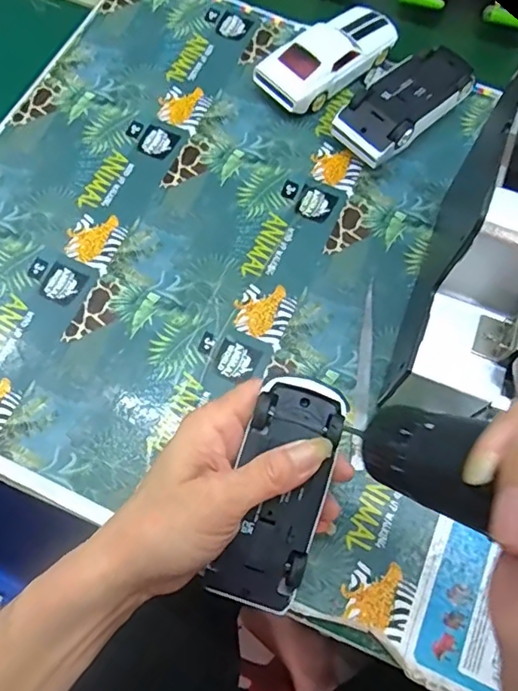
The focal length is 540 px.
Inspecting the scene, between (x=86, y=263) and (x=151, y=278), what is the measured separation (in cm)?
5.2

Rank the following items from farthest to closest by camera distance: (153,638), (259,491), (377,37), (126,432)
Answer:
(153,638) → (377,37) → (126,432) → (259,491)

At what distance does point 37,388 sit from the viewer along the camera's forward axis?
0.369 m

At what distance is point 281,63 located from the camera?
438mm

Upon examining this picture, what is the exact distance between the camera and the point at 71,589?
0.883ft

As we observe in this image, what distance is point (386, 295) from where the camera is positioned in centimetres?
40.0

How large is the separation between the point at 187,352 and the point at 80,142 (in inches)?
8.13

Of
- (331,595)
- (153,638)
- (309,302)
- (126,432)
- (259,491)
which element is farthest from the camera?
(153,638)

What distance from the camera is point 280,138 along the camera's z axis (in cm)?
44.8

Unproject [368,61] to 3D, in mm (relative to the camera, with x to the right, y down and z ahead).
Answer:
(93, -242, 460)

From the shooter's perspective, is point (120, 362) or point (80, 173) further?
point (80, 173)

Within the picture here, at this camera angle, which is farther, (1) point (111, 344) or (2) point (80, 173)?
(2) point (80, 173)

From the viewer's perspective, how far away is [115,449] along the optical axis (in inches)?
14.02

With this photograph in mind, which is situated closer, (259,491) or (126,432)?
(259,491)

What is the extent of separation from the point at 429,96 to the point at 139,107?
0.239 meters

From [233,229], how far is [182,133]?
10.3cm

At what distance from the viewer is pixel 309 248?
414mm

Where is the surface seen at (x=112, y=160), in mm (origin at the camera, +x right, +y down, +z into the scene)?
(-119, -150, 439)

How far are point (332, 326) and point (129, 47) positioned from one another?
31.7cm

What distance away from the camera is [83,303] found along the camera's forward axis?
0.393 m

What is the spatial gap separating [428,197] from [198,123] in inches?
7.88

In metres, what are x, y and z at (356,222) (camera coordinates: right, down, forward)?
(0.076, -0.097, 0.424)

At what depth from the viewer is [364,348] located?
0.383m
